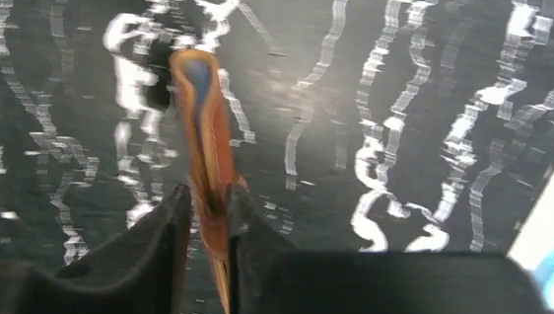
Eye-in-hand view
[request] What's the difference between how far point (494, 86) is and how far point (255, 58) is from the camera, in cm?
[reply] 4.4
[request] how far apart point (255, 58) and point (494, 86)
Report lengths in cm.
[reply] 14.5
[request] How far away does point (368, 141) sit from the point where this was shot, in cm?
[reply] 25.9
